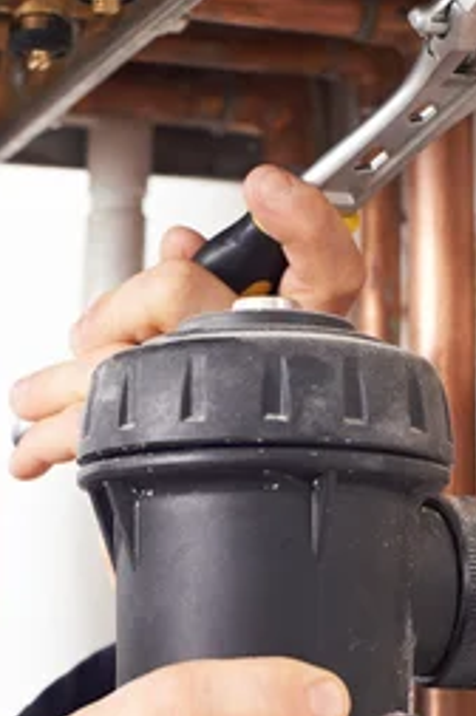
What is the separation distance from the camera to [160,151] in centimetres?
106

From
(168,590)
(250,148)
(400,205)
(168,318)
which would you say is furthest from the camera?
(250,148)

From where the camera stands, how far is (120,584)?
1.67 feet

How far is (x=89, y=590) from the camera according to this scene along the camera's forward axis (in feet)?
3.48

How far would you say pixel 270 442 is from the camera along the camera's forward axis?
1.54ft

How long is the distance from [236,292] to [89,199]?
1.10 feet

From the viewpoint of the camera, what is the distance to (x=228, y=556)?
0.48 m

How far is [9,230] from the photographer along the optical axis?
42.8 inches

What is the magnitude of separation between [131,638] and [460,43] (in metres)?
0.25

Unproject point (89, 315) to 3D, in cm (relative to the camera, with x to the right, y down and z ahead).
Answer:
(-6, -2, 76)

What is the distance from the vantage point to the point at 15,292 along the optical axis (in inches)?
43.1

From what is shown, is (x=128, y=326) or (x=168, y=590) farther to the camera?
(x=128, y=326)

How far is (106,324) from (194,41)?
0.21 metres

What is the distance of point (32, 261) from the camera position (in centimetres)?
109

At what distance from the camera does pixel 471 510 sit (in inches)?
22.9

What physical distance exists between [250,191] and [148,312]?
0.07 meters

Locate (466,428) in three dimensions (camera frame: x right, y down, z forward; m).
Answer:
(0.10, 0.03, 0.80)

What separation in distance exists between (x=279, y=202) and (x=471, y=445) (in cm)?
17

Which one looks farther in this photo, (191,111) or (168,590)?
(191,111)

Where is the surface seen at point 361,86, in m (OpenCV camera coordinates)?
(0.06, -0.13, 0.94)

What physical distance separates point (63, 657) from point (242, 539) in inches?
23.8

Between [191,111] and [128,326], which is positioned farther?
[191,111]

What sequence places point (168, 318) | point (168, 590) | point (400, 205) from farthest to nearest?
point (400, 205), point (168, 318), point (168, 590)
